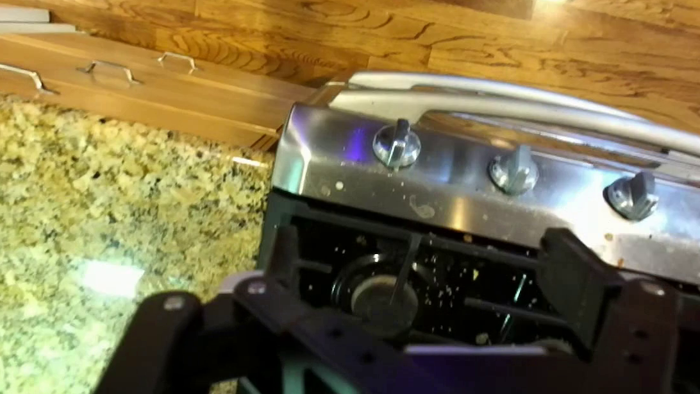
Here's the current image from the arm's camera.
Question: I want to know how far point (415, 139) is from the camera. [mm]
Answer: 488 millimetres.

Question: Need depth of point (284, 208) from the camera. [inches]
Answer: 20 inches.

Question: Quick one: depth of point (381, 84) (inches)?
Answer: 30 inches.

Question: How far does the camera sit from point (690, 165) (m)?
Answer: 0.59 metres.

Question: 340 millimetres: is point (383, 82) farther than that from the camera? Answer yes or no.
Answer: Yes.

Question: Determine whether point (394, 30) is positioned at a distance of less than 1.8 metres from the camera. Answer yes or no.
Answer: Yes.

